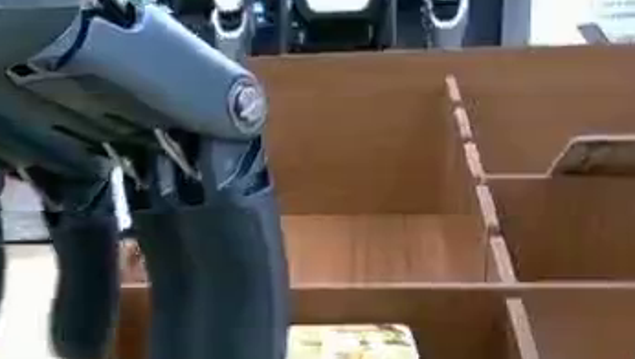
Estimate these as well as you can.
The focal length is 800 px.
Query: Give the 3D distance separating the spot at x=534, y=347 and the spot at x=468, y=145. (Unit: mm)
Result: 92 millimetres
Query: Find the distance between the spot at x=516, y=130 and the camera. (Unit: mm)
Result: 312 millimetres
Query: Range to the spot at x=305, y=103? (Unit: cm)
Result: 30.8 centimetres
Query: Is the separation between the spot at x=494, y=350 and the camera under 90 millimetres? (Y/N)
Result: N
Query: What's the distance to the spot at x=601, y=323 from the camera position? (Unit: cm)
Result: 19.6 centimetres
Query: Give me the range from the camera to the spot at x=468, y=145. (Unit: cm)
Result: 26.2 centimetres
